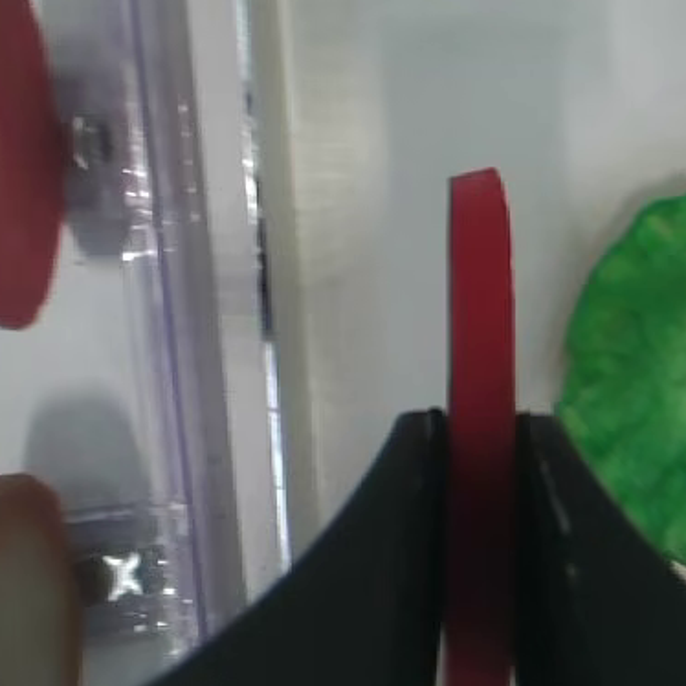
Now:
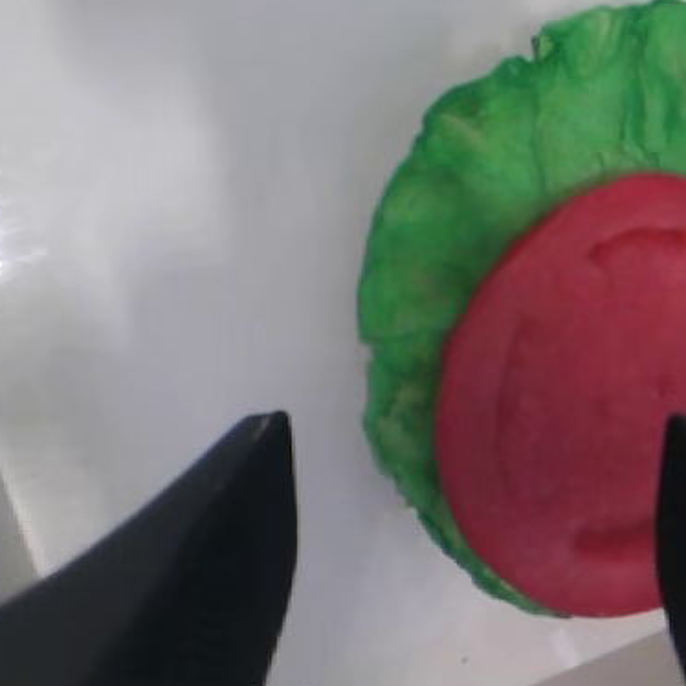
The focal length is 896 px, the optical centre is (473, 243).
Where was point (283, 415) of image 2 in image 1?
on the gripper
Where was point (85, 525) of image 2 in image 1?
[362, 436]
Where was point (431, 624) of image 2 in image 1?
hidden
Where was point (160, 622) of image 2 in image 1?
on the gripper
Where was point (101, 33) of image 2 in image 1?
[438, 128]
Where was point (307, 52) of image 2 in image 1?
[560, 154]
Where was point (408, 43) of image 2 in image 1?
[626, 157]
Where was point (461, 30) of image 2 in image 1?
[663, 153]
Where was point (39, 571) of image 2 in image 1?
[331, 460]
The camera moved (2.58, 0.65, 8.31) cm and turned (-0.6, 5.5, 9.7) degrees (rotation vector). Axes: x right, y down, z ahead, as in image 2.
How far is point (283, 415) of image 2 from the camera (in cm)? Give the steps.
In image 1: it moves with the camera, so can't triangulate
Depth ≈ 11.7 cm
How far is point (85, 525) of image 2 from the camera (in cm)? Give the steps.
In image 1: (362, 436)
Lens distortion: small
With the camera's turn undone = (362, 436) rotated by (0.6, -5.5, -9.7) degrees = (308, 452)
Parallax in x = 308 - 85 = 223 px
Pixels from centre = 308 - 473 = -165 px
Depth = (focal length × move right - pixels from centre × move ahead) / parallax = (896 × 2.58 - (-165) × 8.31) / 223 = (2311.68 - (-1371.15)) / 223 = 3682.83 / 223 = 16.5 cm
